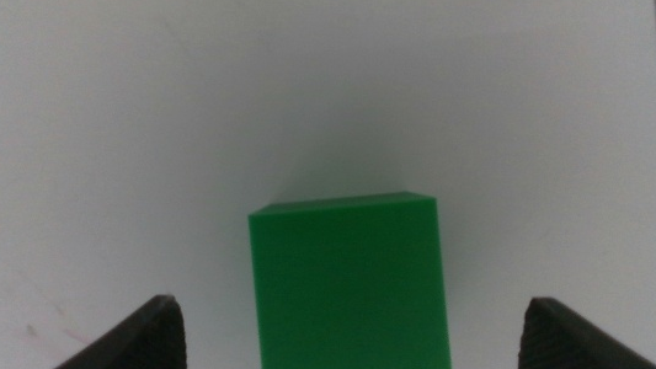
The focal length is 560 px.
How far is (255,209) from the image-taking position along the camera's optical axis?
0.197m

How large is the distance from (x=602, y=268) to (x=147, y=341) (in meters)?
0.166

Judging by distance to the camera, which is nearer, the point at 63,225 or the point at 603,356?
the point at 603,356

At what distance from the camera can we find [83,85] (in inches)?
7.58

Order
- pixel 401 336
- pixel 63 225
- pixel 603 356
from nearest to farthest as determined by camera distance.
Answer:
pixel 603 356
pixel 401 336
pixel 63 225

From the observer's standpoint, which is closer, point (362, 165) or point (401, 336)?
point (401, 336)

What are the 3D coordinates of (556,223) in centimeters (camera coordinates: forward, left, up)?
(20.0, -8.1, -1.4)

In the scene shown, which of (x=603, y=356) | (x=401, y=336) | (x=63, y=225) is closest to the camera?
(x=603, y=356)

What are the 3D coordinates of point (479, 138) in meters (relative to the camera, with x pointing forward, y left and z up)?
(0.198, -0.054, 0.016)

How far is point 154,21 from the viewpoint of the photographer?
0.631ft

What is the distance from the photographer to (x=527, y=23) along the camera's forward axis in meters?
0.198

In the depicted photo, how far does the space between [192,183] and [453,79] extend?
0.099 metres

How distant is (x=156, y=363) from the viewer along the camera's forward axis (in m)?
0.101

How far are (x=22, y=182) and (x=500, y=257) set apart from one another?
16.8 cm

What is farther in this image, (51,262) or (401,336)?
(51,262)

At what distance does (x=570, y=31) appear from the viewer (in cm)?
19.8

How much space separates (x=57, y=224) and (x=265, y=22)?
100 mm

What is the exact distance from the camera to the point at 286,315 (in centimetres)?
14.7

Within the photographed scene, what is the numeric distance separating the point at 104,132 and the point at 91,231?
3.5 cm

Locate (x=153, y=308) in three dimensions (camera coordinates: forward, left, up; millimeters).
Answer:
(107, 34, -24)

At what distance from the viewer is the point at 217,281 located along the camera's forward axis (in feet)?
0.645

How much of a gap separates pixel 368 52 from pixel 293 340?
0.103 m

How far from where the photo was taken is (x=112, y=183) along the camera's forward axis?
194mm
